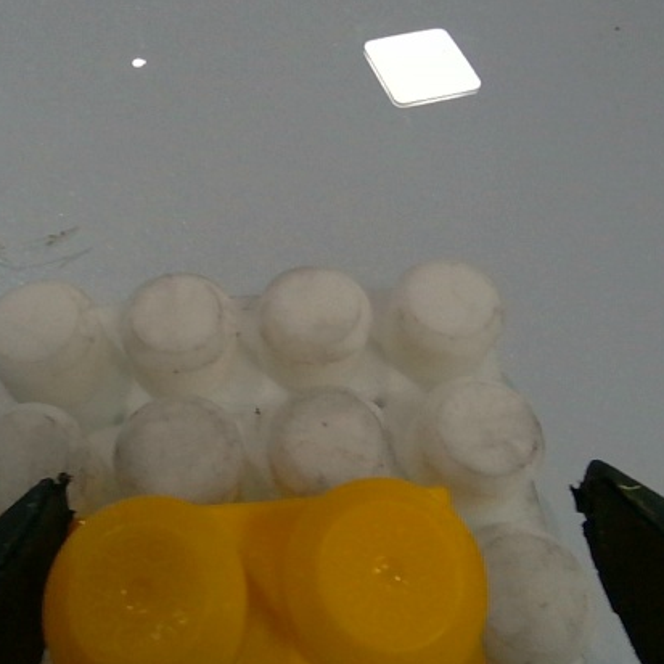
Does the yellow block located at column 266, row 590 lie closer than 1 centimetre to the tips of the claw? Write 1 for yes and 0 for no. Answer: 0
